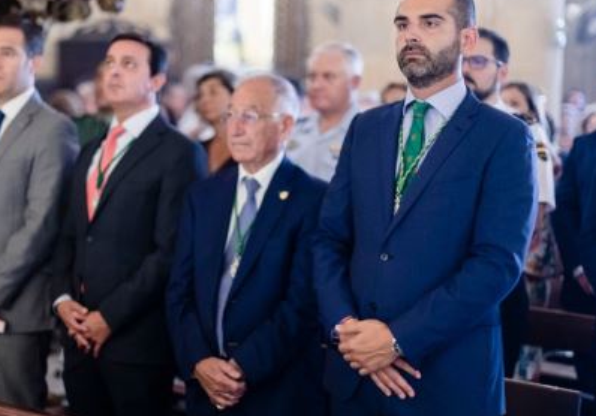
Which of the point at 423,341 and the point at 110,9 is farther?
the point at 110,9

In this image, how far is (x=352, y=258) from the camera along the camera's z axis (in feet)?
9.56

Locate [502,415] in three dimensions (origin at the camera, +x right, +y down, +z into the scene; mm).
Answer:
(495, 502, 2885)

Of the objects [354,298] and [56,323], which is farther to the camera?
[56,323]

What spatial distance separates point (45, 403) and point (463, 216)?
175cm

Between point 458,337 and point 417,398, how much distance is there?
173 millimetres

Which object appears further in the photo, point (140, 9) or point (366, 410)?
point (140, 9)

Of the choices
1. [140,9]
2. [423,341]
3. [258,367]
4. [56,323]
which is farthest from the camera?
[140,9]

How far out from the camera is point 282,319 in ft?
10.6

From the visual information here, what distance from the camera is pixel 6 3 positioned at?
426cm

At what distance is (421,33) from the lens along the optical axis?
9.15ft

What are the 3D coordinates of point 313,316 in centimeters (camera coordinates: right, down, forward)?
(4, 30, 328)

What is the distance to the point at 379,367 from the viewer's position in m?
2.69

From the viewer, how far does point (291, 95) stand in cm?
346

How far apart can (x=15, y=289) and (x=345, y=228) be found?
120cm

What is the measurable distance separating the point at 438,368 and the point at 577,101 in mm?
7007

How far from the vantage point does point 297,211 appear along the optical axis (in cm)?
332

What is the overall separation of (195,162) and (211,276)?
48 centimetres

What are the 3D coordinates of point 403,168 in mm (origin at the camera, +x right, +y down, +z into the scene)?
(255, -96, 2859)

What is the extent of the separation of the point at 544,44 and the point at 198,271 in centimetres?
574

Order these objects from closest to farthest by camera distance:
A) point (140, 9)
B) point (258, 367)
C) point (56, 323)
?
point (258, 367), point (56, 323), point (140, 9)

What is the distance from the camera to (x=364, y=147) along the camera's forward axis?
2923 mm

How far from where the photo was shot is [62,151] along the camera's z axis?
3.74 m
